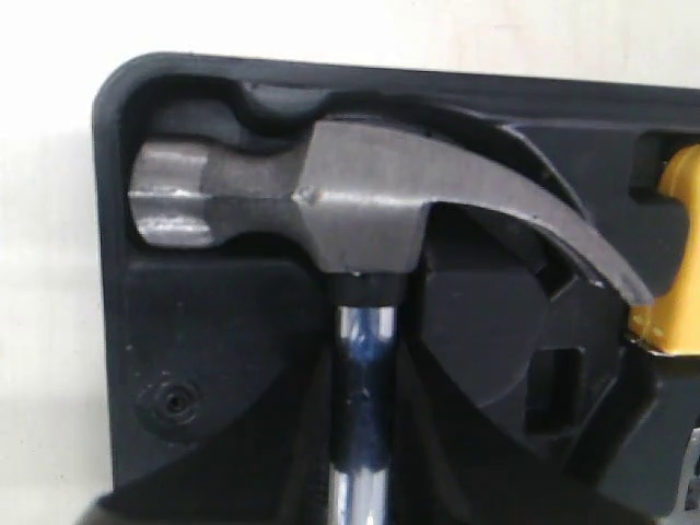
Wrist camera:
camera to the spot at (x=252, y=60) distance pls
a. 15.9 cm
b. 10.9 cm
b. 10.9 cm
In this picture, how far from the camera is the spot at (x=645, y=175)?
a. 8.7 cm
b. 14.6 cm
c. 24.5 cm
b. 14.6 cm
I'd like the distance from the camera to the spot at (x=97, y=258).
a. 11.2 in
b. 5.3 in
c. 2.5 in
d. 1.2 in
b. 5.3 in
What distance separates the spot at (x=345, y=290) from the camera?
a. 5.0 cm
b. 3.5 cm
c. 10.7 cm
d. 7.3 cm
c. 10.7 cm
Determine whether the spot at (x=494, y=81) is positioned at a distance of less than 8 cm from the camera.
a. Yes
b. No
b. No
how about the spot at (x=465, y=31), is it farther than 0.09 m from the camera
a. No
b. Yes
b. Yes
